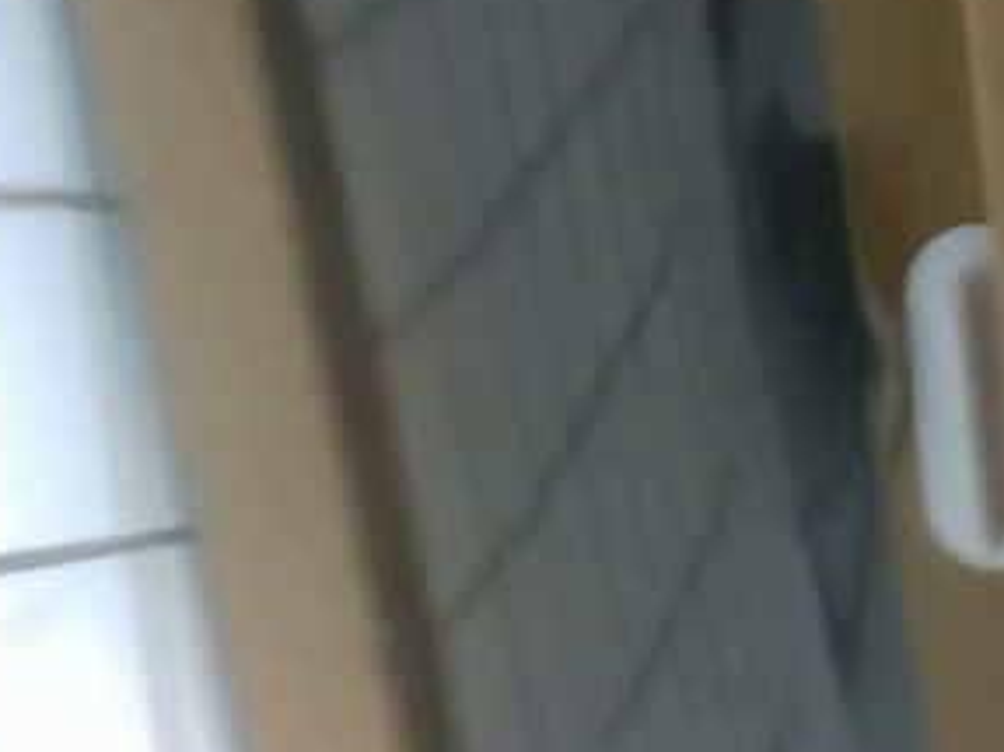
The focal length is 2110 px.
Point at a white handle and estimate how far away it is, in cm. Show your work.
Location: (974, 487)
Edge pixels: (941, 239), (985, 569)
Span in pixels = √((985 − 941)² + (569 − 239)²) = 333 px
True span ≈ 3.8 cm
Distance from the camera = focal length × true span / span in pixels = 2110 × 3.8 / 333 = 24.1 cm
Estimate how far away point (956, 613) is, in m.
0.247
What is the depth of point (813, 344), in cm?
25.3
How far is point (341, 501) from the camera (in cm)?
29.3
